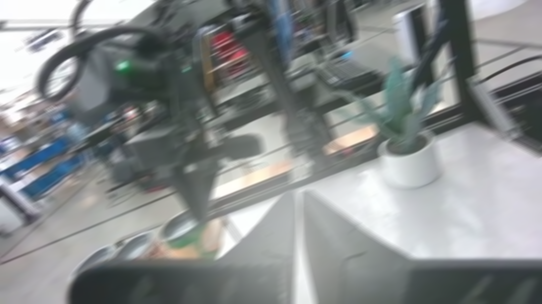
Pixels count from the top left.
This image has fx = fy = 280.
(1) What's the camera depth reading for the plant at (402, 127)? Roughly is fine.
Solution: 0.5 m
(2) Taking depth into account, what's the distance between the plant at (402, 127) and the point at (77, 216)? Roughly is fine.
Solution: 4.9 m
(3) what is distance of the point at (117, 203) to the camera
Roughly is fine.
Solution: 3.8 m
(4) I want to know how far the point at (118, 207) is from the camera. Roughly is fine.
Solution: 3.6 m
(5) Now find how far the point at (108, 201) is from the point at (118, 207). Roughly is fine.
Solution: 0.6 m
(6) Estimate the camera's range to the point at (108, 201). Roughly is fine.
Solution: 4.0 m
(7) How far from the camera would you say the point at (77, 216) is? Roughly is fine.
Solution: 4.1 m
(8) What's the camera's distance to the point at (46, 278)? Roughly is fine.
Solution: 2.8 m
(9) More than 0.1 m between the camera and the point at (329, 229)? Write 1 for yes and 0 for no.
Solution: 0
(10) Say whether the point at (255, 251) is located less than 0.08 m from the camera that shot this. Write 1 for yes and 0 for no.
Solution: 1
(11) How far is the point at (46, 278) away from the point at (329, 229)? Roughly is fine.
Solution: 3.8 m
